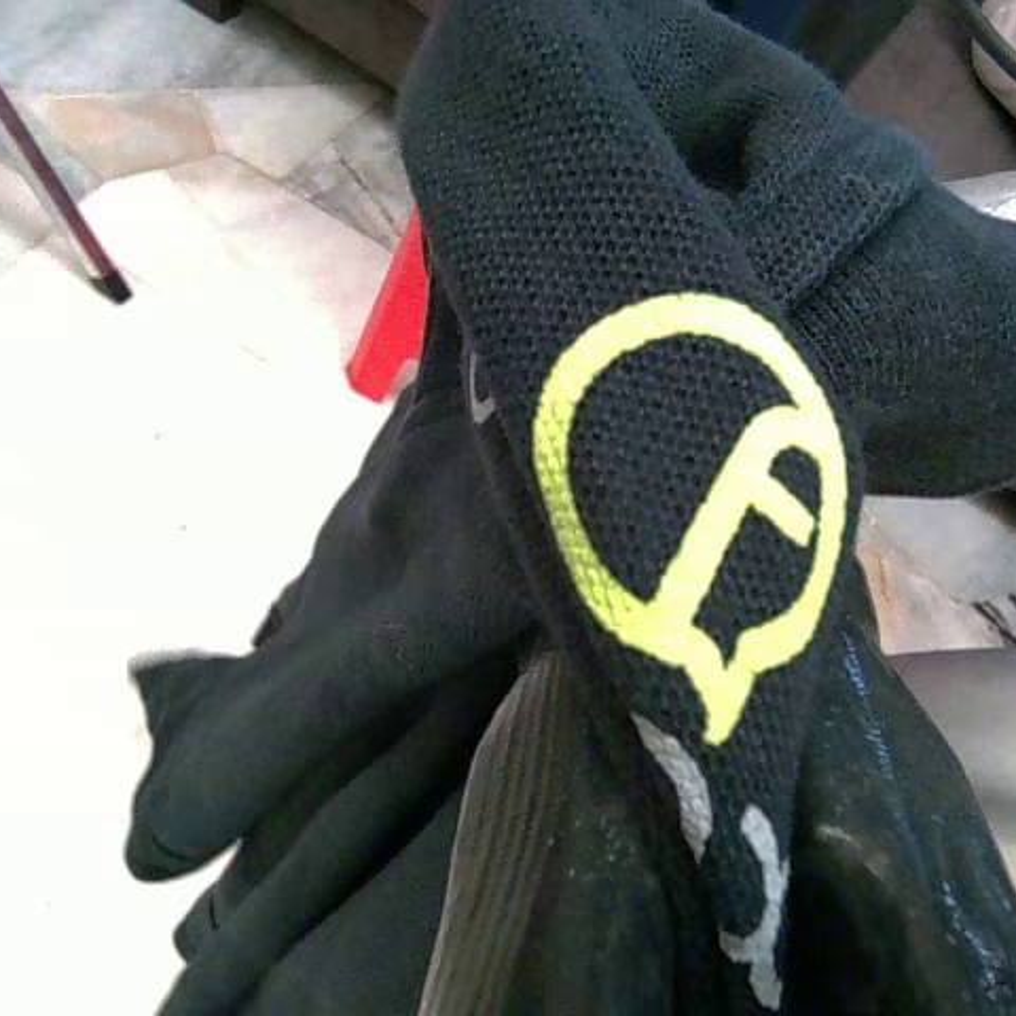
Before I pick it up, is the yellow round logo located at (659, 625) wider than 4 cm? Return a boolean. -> False
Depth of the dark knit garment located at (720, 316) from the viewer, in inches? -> 2.4 in.
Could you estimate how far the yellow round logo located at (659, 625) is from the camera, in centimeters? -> 5.7 cm.
